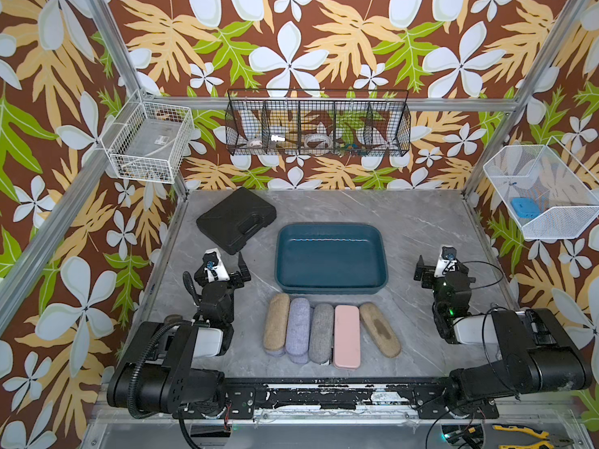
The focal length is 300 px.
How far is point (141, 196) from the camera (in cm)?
98.4
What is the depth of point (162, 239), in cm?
112.0
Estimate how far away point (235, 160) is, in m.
1.15
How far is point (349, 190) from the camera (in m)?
1.26
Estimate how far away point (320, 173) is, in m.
1.21
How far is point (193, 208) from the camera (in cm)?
118.0
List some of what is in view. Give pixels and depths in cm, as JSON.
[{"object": "lilac fabric glasses case", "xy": [297, 336], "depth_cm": 79.8}, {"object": "pink hard glasses case", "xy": [347, 317], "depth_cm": 83.5}, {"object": "tan fabric glasses case", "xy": [277, 314], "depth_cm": 83.8}, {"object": "black wire basket", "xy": [265, 121], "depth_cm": 97.8}, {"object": "teal plastic storage box", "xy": [341, 256], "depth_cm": 103.3}, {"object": "white wire basket", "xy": [147, 141], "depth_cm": 86.6}]
